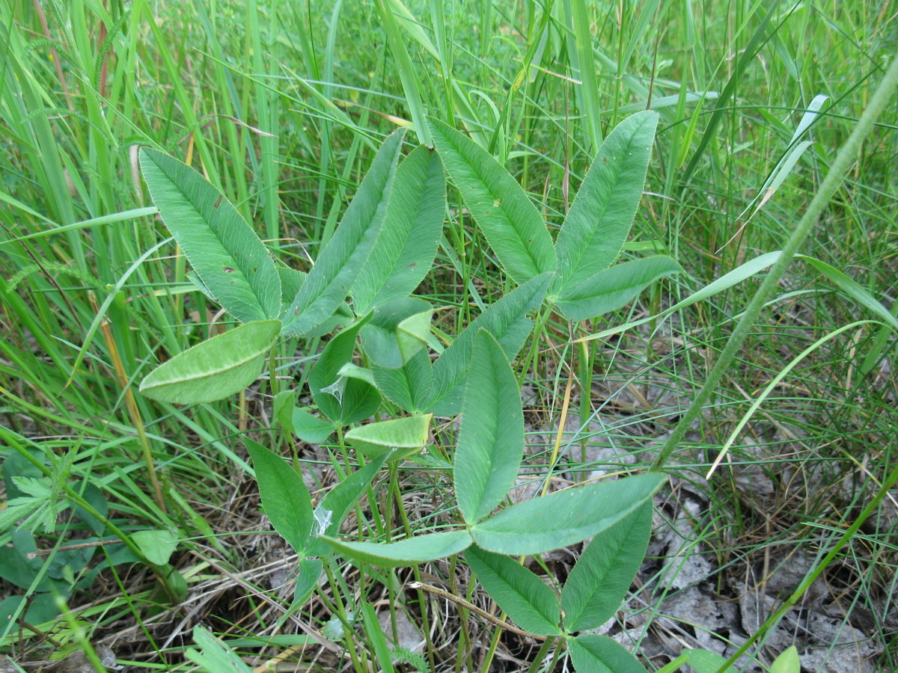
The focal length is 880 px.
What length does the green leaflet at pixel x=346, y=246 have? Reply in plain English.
End to end, the green leaflet at pixel x=346, y=246 spans about 52 mm.
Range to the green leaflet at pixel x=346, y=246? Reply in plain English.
Looking through the camera, the green leaflet at pixel x=346, y=246 is about 201 mm away.
